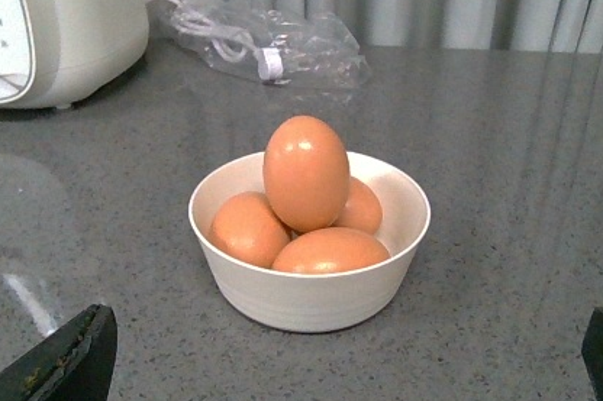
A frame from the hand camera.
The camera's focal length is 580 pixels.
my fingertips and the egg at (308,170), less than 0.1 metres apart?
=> no
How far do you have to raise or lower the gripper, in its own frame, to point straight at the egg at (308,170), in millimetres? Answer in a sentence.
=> The TCP, moving up or down in the gripper's own frame to center on the egg at (308,170), needs to go 54 millimetres down.
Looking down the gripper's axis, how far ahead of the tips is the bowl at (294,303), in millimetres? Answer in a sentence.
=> The axial distance from the jaws to the bowl at (294,303) is 119 millimetres.
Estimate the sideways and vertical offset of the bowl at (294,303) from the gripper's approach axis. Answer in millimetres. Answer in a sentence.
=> To line the gripper up with the bowl at (294,303) in its own frame, it should move 8 millimetres left and 98 millimetres down.
